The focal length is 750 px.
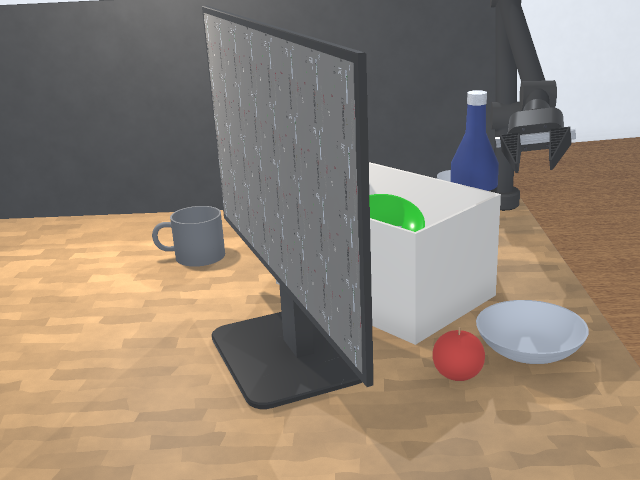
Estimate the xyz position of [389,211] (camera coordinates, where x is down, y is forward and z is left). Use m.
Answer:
(-0.046, 1.196, -0.112)

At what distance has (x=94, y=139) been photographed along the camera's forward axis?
174.9cm

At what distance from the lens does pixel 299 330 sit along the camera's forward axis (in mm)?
1004

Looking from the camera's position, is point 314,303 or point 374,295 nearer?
point 314,303

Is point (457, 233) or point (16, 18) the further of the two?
point (16, 18)

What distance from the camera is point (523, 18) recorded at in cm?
143.0

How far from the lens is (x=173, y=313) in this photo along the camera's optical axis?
117.5 centimetres

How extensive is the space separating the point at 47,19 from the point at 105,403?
40.55 inches

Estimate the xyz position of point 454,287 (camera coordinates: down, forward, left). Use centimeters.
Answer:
(6.9, 108.9, -19.7)

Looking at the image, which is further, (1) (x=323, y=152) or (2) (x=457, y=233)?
(2) (x=457, y=233)

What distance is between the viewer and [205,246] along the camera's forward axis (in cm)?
132.5

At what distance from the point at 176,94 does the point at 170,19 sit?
0.543 feet

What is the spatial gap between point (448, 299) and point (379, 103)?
29.20 inches

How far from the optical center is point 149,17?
1640 mm

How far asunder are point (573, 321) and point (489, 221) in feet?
0.619

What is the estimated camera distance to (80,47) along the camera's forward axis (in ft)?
5.467

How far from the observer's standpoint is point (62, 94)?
1.708 meters

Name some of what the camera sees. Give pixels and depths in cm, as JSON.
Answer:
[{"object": "mug", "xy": [194, 236], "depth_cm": 131.3}]
